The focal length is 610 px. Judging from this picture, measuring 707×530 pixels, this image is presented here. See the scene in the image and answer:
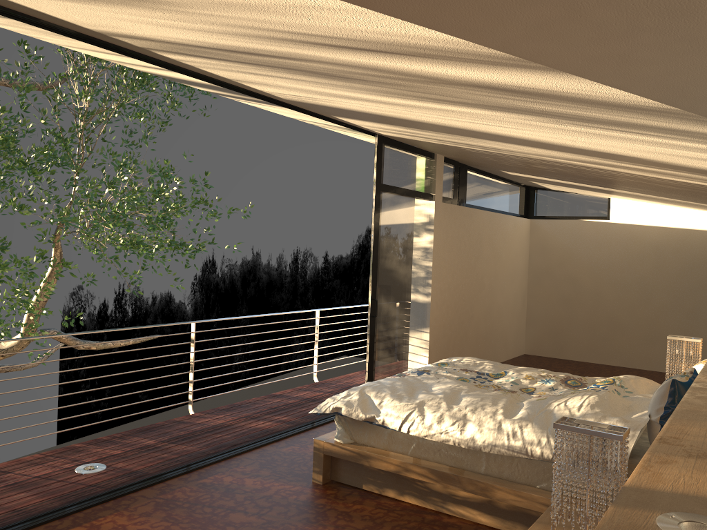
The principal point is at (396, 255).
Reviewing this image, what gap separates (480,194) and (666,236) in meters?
2.55

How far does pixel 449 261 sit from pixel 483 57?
15.2 ft

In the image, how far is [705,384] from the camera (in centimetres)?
240

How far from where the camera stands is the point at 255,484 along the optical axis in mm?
3683

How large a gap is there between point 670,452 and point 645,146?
7.81 feet

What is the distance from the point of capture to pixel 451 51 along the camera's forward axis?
2172mm

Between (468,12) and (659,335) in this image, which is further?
(659,335)

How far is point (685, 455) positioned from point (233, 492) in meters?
2.78

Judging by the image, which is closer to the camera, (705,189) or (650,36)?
(650,36)

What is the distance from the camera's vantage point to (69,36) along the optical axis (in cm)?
315

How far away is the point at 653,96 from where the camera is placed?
91.3 inches

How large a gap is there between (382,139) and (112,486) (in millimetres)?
3470

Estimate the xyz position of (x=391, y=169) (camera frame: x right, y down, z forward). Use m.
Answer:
(-0.04, -0.81, 5.71)

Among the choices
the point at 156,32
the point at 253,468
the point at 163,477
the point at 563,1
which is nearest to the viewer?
the point at 563,1

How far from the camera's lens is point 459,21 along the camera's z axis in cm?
187

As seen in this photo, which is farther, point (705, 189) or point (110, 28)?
point (705, 189)

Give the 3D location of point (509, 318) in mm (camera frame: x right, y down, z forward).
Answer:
(1546, 858, 8354)

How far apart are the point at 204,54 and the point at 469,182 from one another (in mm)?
4621

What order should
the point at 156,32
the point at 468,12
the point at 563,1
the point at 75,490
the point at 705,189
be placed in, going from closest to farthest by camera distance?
the point at 563,1
the point at 468,12
the point at 156,32
the point at 75,490
the point at 705,189

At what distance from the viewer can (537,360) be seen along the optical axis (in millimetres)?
8438

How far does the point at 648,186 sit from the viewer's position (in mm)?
5830

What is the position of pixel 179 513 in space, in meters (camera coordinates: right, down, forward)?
(-1.15, 1.37, 3.25)

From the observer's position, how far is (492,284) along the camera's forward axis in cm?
781
